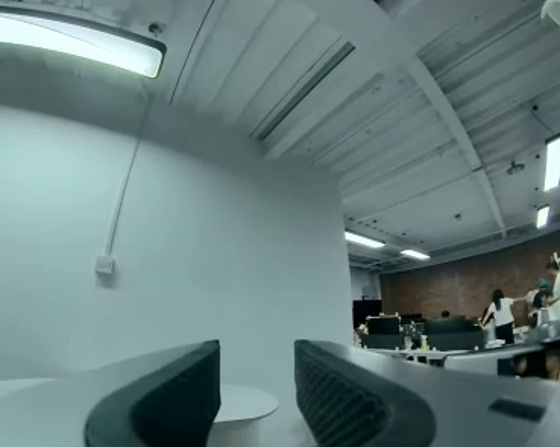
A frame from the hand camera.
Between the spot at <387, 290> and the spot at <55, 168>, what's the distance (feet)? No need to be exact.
Around 22 ft.

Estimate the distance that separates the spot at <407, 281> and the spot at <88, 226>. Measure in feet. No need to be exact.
Estimated: 21 ft.

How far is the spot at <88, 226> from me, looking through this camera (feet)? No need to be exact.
Estimated at 3 ft.

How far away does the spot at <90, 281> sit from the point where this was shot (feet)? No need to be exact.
Roughly 3 ft from the viewpoint.

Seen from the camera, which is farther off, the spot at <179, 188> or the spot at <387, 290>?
Probably the spot at <387, 290>.

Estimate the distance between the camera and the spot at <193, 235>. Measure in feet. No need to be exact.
5 ft or so.

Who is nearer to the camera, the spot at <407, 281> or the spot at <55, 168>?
Going with the spot at <55, 168>.

